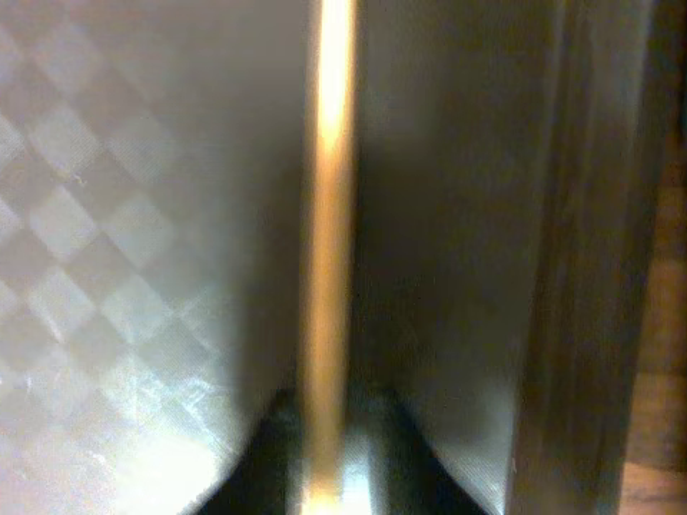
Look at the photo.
the surface at (480, 319) depth estimate:
9.8 cm
distance camera to the surface at (577, 129):
9.3 cm
Euclidean distance the surface at (577, 129) to the surface at (537, 369):
5.0 cm
the surface at (610, 189) camera distance:
9.4 cm
lens-to-surface at (327, 186) distance:
9.4 cm
the surface at (537, 369) depth value:
9.8 cm
the surface at (46, 95) camera range:
10.2 cm
